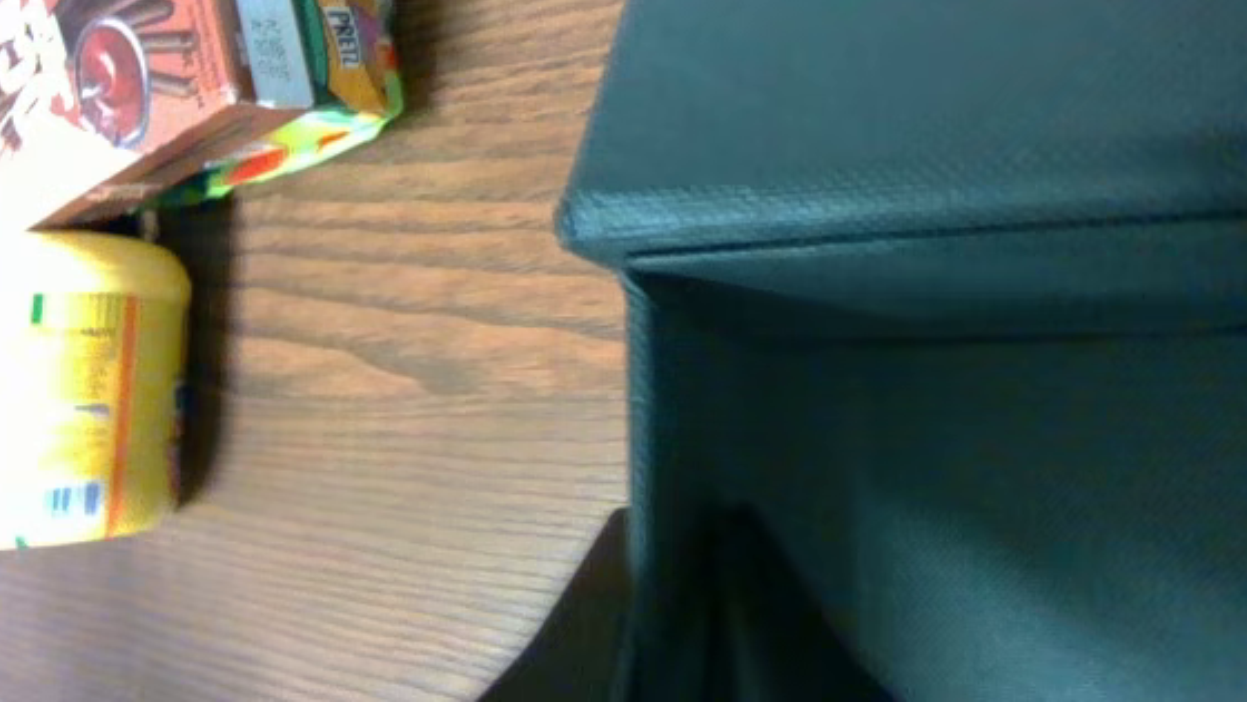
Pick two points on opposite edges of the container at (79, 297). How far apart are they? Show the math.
True size ~ 9.1 cm
Opposite edges: (79, 232), (79, 540)
Apparent size = 540 - 232 = 308 px
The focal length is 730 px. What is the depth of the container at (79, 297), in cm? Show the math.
Depth = focal length * true size / apparent size = 730 * 9.1 / 308 = 21.6 cm
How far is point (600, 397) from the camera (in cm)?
18.6
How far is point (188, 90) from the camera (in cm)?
16.7
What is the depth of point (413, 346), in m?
0.214
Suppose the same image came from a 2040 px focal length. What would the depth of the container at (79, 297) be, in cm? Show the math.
Depth = focal length * true size / apparent size = 2040 * 9.1 / 308 = 60.3 cm
